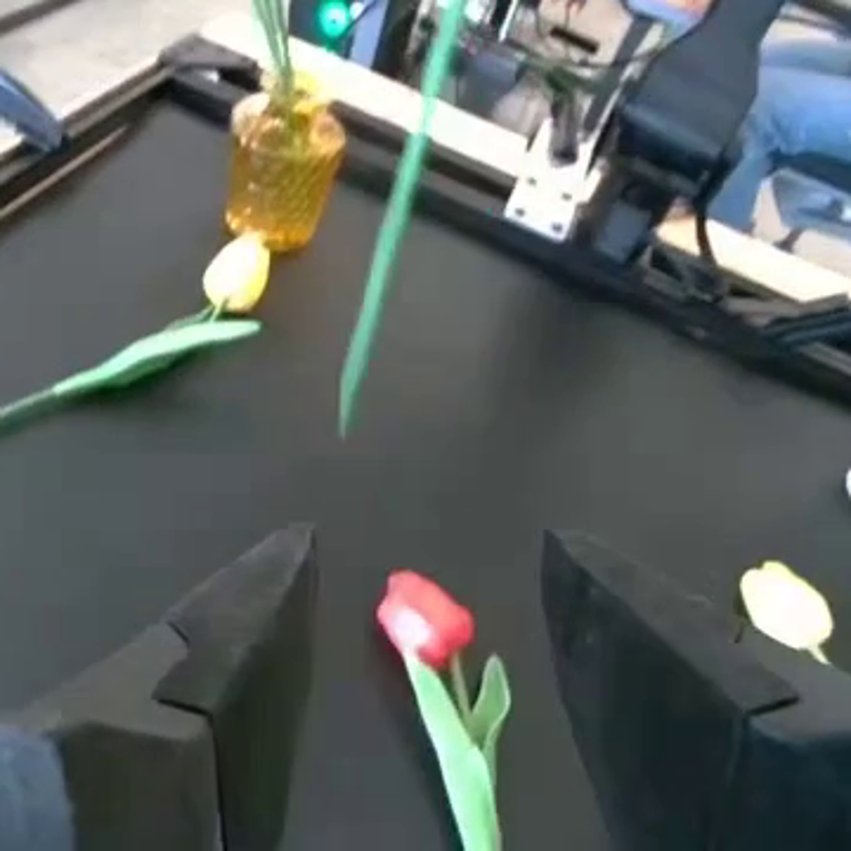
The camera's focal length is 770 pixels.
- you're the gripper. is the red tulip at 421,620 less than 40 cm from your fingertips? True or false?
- True
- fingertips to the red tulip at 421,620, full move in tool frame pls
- Right by 1.2 cm, down by 13.3 cm and forward by 18.6 cm
